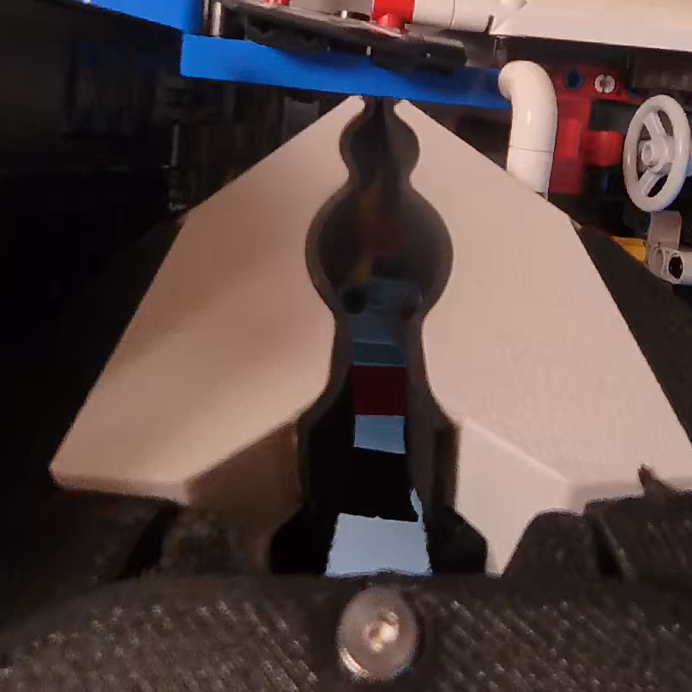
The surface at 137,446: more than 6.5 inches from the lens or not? Nope
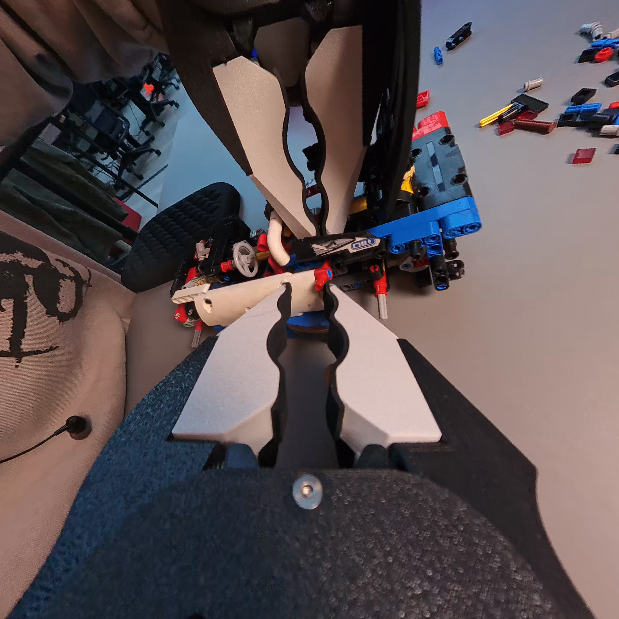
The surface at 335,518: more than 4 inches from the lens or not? Nope
